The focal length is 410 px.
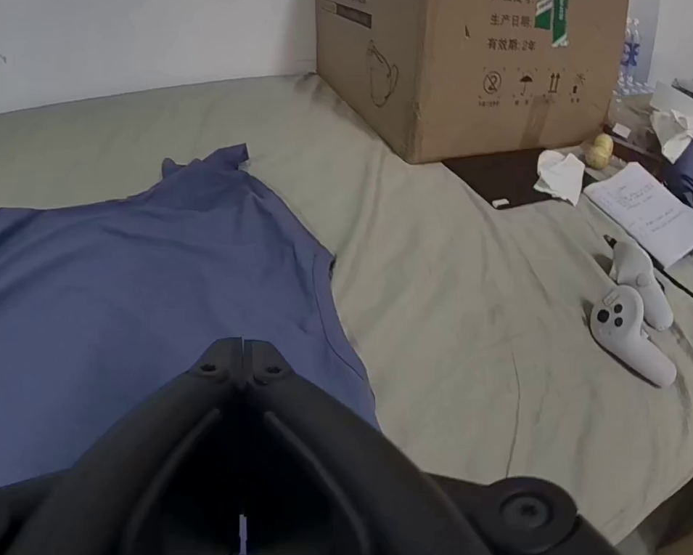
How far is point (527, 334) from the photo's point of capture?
42.9 centimetres

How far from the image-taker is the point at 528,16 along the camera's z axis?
0.571 m

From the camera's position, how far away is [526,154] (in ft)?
2.439

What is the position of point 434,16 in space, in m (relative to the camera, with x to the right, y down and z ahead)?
(0.151, -0.369, 0.526)

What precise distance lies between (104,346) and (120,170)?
37.8cm

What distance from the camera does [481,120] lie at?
2.227ft

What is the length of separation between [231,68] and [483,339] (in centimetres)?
98.8

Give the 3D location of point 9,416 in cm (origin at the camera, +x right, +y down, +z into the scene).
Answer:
(-28.4, 14.9, 27.9)

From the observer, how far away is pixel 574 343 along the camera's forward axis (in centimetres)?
42.1

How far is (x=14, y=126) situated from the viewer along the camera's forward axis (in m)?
0.730

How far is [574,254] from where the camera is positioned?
1.736 feet

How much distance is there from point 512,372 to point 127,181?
59.7 cm

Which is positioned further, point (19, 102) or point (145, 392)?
point (19, 102)

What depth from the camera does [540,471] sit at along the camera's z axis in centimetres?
31.9

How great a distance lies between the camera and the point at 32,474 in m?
0.250

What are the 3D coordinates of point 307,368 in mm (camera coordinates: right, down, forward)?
(-32, 83, 372)

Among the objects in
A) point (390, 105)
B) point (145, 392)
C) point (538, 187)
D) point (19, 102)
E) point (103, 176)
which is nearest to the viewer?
point (145, 392)

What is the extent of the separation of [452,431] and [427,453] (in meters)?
0.031

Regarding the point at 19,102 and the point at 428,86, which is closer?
the point at 428,86

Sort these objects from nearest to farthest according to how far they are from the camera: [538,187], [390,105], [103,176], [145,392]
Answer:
[145,392]
[103,176]
[538,187]
[390,105]

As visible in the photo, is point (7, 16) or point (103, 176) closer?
point (103, 176)

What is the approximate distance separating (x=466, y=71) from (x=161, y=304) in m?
0.567

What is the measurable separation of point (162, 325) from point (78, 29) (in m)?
0.932
